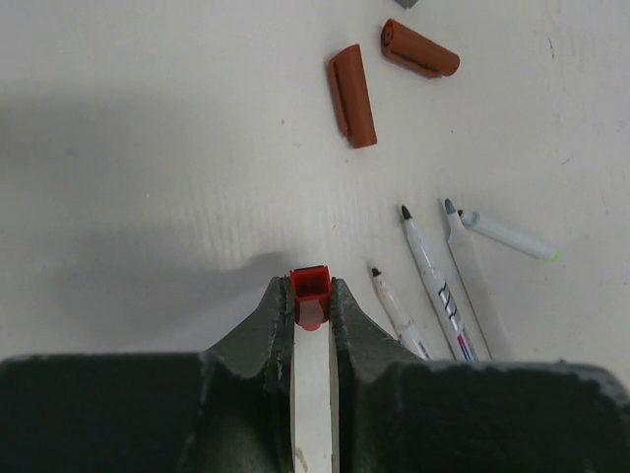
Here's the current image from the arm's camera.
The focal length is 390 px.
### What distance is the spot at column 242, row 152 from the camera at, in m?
Looks like 0.151 m.

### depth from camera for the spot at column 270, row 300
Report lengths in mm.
Close to 115 mm.

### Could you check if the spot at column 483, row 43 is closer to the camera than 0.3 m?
yep

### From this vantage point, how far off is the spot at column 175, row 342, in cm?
Somewhere near 14.4 cm.

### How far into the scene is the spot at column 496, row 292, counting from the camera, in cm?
Roughly 21.7 cm from the viewpoint.

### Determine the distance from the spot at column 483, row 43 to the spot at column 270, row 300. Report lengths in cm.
It comes to 18.4 cm.

